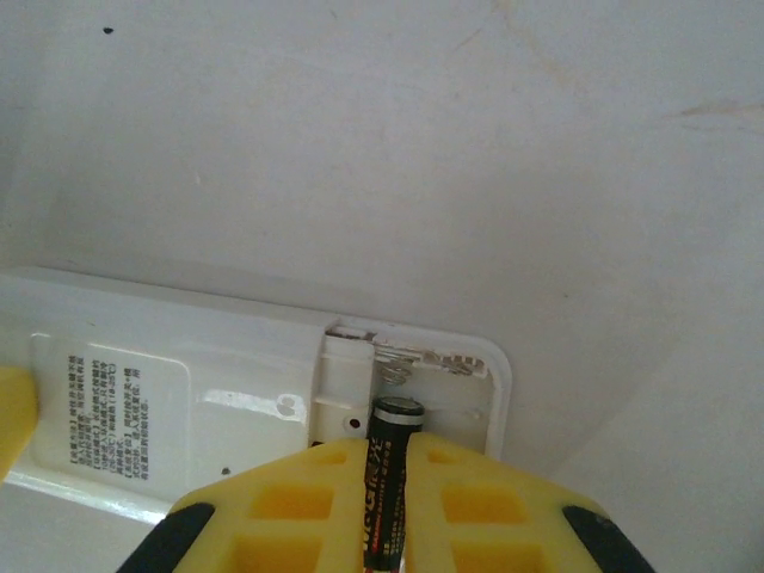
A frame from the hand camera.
Q1. If I'm the end effector, what's the offset to the black battery at 394,420 from my fingertips in cm? Roughly is fine.
A1. Right by 0 centimetres, up by 1 centimetre and back by 0 centimetres.

Q2. Estimate the distance from the camera to the spring at 396,374. I need it in cm. Roughly is fine.
A2. 9 centimetres.

